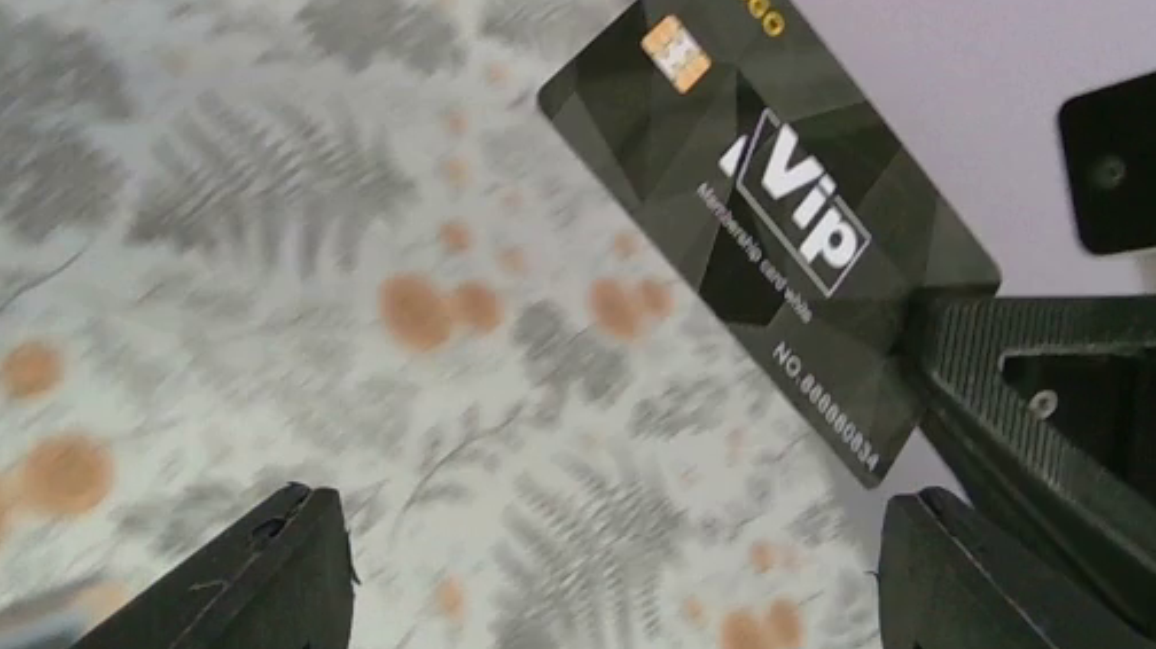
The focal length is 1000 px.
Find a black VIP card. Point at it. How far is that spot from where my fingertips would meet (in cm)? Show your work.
Where the fingertips would meet: pixel (619, 544), depth ~ 9.5 cm
Black VIP card: pixel (707, 106), depth ~ 16.3 cm
Forward = object depth - fingertip depth = 16.3 - 9.5 = 6.8 cm
Right of the fingertips ~ 1.6 cm
Down from the fingertips ~ -4.7 cm
Total distance = sqrt(forward**2 + right**2 + down**2) = sqrt(6.8**2 + 1.6**2 + (-4.7)**2) = 8.4 cm
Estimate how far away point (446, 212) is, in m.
0.528
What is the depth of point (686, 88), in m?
0.162
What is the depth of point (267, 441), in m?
0.390
